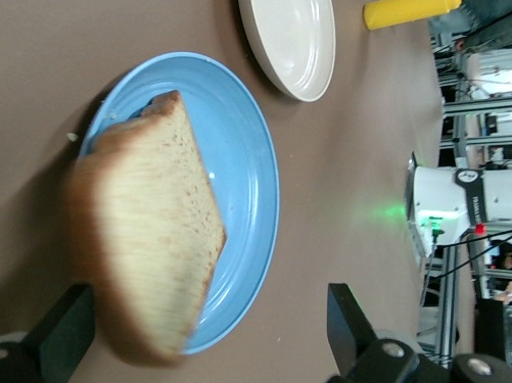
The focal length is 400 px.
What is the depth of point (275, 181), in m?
0.35
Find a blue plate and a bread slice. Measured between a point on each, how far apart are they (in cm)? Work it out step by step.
Blue plate: at (235, 143), depth ~ 34.0 cm
Bread slice: at (146, 229), depth ~ 20.5 cm
Difference across the image ~ 6.3 cm
Depth difference = 34.0 - 20.5 = 13.5 cm
Distance = sqrt(difference across the image**2 + depth difference**2) = sqrt(6.3**2 + 13.5**2) = 14.9 cm
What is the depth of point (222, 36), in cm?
35.4
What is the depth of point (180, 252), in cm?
22.7
